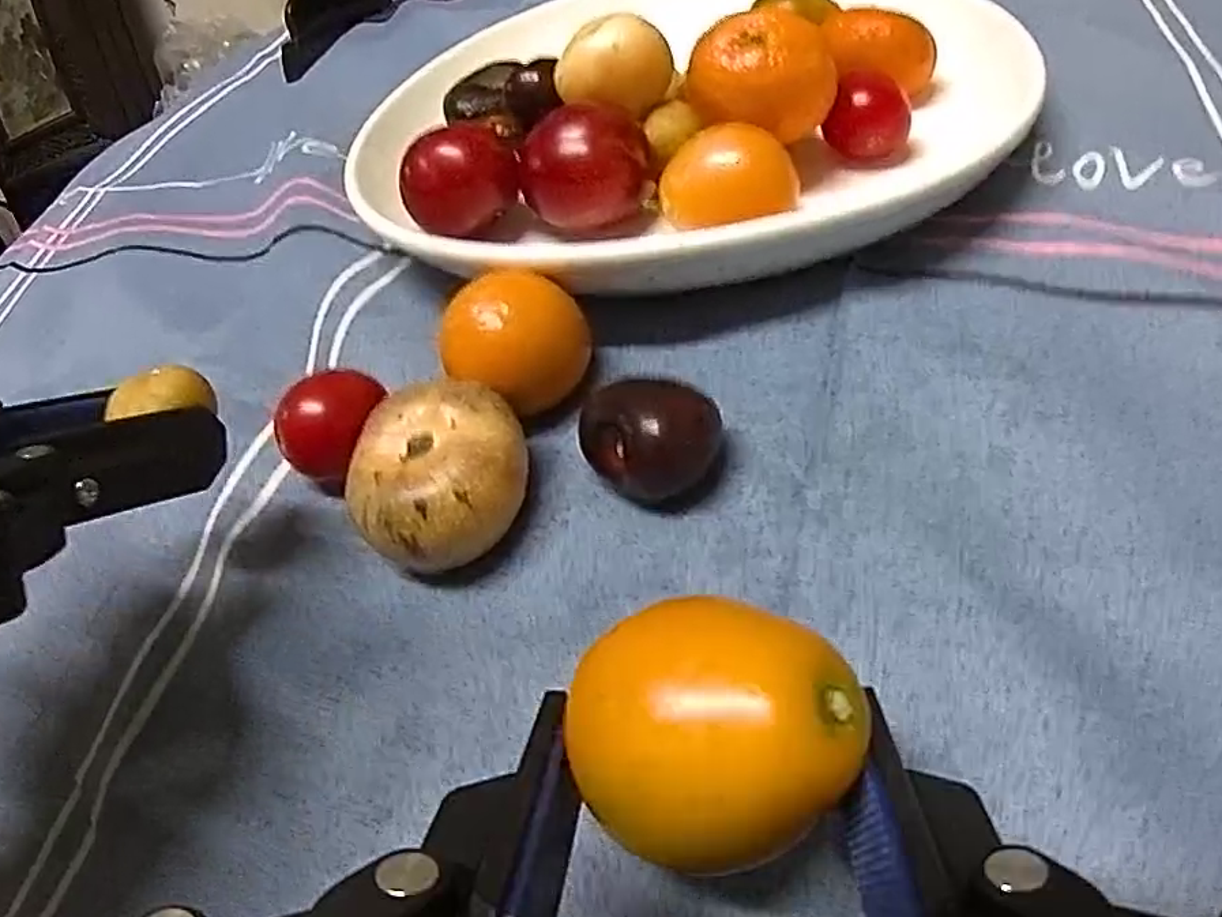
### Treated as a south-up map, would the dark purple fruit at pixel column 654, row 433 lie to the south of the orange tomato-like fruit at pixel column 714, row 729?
yes

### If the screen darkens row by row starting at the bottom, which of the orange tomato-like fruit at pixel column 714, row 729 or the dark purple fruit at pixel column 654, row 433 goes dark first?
the orange tomato-like fruit

